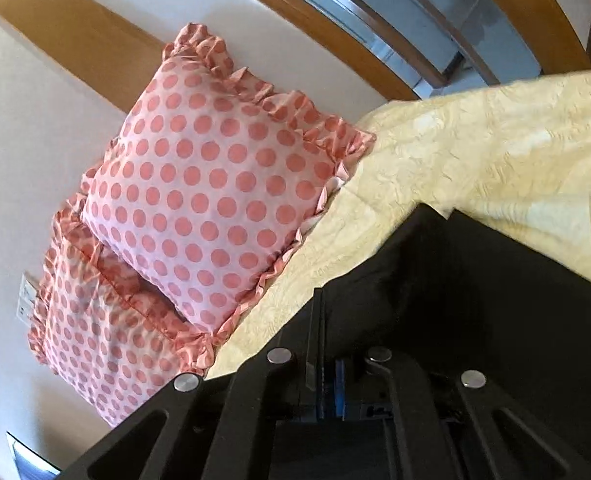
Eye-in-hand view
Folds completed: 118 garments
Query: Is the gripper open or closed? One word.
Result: Closed
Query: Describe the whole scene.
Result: Two pink polka-dot pillows with ruffled edges lean near a white wall, next to a pale yellow patterned bedspread. A black gripper with round silver screws fills the bottom of the view, with black fabric at and beyond its tip. Wooden trim and what looks like a window or glass panel are at the top.
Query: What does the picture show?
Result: A tilted view of a black gripper at some black fabric on a yellow bedspread, with two pink polka-dot pillows nearby.
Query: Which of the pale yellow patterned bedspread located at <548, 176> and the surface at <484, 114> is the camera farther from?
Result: the surface at <484, 114>
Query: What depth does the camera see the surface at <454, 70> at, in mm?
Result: approximately 1956 mm
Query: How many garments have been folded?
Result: 118 garments have been folded.
